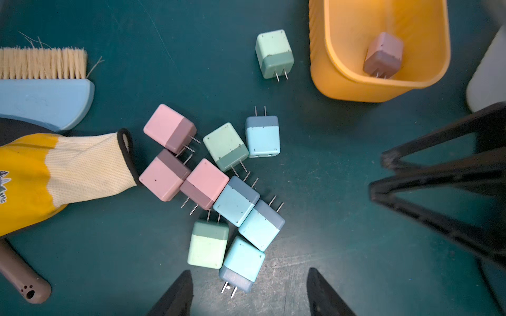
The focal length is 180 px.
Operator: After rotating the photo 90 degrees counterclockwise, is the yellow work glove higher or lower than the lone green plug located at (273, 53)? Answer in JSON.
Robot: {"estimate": "lower"}
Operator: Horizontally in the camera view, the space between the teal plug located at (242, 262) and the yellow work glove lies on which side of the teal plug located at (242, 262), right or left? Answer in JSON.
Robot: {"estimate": "left"}
